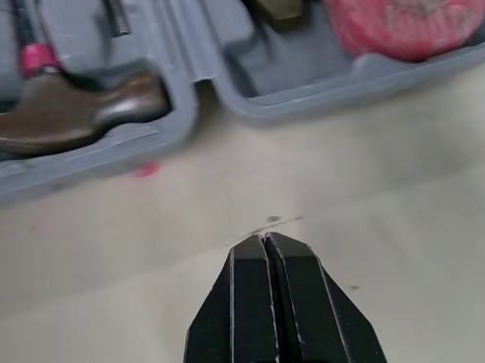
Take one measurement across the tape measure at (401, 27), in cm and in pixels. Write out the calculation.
Real size ~ 5.3 cm
Opposite edges: (333, 27), (478, 27)
Size in pixels = 478 - 333 = 145 px
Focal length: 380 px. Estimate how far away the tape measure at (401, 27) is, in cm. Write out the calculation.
Distance from the camera = focal length * real size / size in pixels = 380 * 5.3 / 145 = 13.9 cm
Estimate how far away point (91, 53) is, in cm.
13.3
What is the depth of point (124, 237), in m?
0.13
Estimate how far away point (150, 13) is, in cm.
13.4
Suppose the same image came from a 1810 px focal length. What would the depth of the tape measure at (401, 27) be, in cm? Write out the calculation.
Distance from the camera = focal length * real size / size in pixels = 1810 * 5.3 / 145 = 66.2 cm
